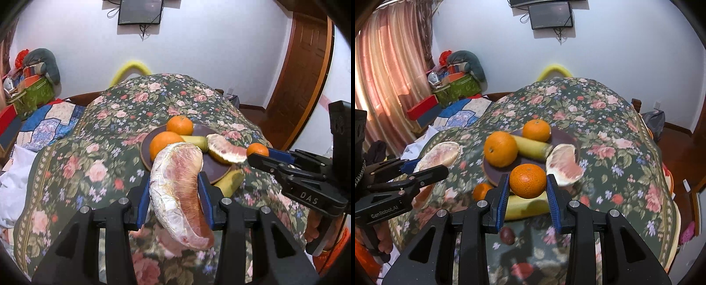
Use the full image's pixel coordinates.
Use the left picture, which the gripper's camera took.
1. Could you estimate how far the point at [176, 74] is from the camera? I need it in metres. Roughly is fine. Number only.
0.64
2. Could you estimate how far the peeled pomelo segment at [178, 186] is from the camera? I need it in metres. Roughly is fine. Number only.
0.10
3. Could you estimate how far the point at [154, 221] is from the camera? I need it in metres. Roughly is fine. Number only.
0.17
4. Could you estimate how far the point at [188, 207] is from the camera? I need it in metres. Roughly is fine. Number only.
0.09
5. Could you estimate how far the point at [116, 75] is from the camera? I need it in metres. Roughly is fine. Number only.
1.18
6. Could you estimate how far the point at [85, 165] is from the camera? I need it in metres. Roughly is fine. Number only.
0.21
